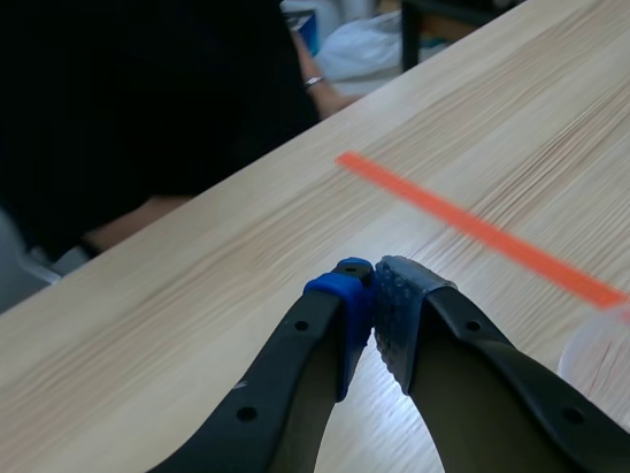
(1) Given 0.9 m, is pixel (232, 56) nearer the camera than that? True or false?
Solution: True.
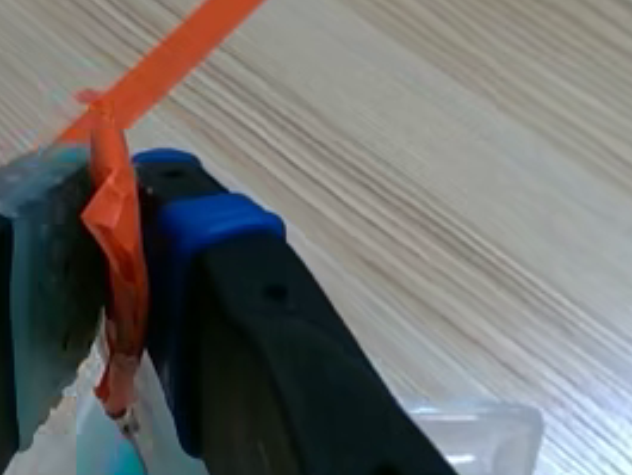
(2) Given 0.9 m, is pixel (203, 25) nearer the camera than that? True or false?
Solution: True.
